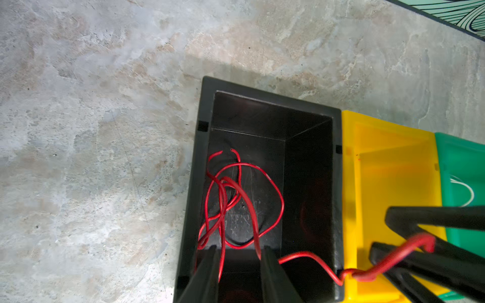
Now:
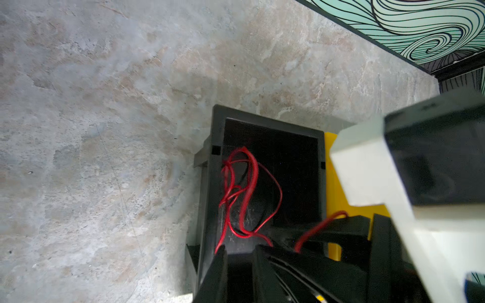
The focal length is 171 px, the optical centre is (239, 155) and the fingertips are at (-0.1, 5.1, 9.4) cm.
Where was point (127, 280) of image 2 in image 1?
[138, 264]
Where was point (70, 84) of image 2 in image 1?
[89, 73]
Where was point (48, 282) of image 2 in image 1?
[68, 258]
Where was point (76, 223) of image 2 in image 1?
[93, 204]
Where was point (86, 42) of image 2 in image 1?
[103, 32]
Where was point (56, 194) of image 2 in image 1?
[76, 176]
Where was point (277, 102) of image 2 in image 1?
[297, 85]
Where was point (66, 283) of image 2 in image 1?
[83, 260]
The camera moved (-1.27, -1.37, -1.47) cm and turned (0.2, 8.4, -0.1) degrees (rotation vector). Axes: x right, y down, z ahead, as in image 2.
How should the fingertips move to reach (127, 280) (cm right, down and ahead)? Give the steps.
In image 1: (138, 264)
Lens distortion: small
Corrected for the turn = (138, 264) rotated by (-0.2, -8.4, 0.1) degrees = (100, 276)
Shift in x = 100 - 127 = -27 px
Pixels from centre = 100 - 239 = -139 px
Depth = (focal length * move right - pixels from centre * move ahead) / shift = (171 * (-1.27) - (-139) * (-1.47)) / (-27) = (-217.17 - 204.33) / (-27) = -421.5 / (-27) = 15.6 cm
Right of the camera: about -10.2 cm
Down from the camera: about 10.7 cm
From the fingertips = (right, down, depth) - fingertips = (-10.2, 10.7, 15.6) - (-0.1, 5.1, 9.4) = (-10.1, 5.6, 6.2) cm
Is that point where the fingertips would close? no
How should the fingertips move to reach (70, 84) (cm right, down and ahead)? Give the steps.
In image 1: (89, 73)
Lens distortion: small
Corrected for the turn = (89, 73) rotated by (-0.2, -8.4, 0.1) degrees = (38, 60)
Shift in x = 38 - 70 = -32 px
Pixels from centre = 38 - 239 = -201 px
Depth = (focal length * move right - pixels from centre * move ahead) / shift = (171 * (-1.27) - (-201) * (-1.47)) / (-32) = (-217.17 - 295.47) / (-32) = -512.64 / (-32) = 16.0 cm
Right of the camera: about -15.9 cm
Down from the camera: about -6.3 cm
From the fingertips = (right, down, depth) - fingertips = (-15.9, -6.3, 16.0) - (-0.1, 5.1, 9.4) = (-15.8, -11.4, 6.6) cm
Is that point where the fingertips would close? no
